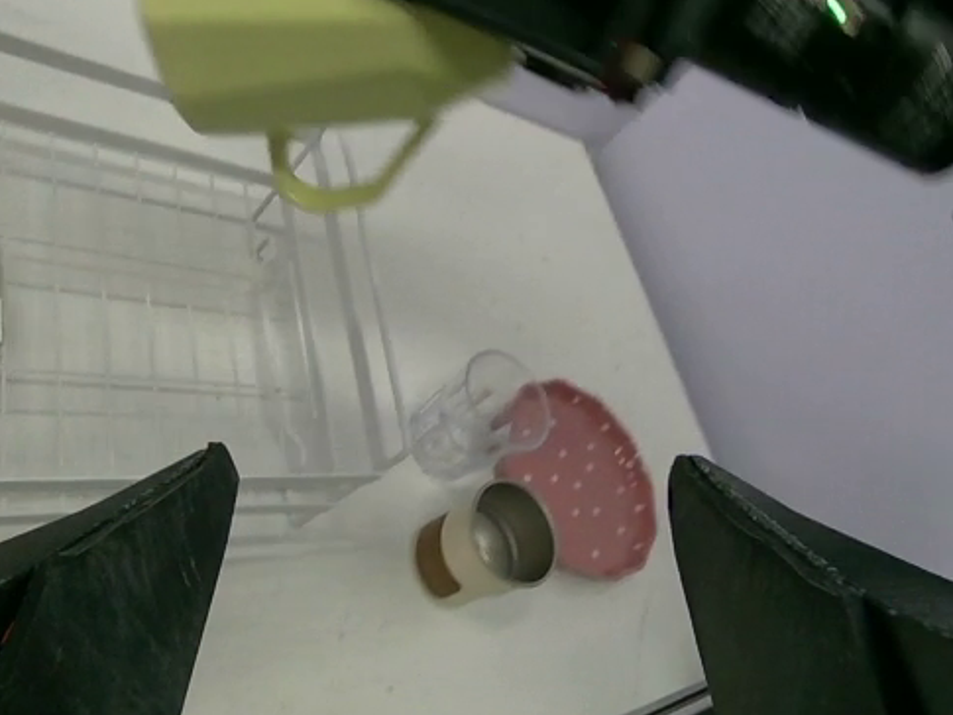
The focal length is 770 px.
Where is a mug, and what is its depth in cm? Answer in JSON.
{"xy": [272, 38], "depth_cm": 23.2}
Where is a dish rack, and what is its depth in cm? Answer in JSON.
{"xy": [166, 311], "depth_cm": 53.0}
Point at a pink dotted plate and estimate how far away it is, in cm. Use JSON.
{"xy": [590, 478], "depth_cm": 73.3}
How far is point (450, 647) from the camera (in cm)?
55.5
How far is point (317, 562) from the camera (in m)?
0.519
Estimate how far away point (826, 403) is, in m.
0.865
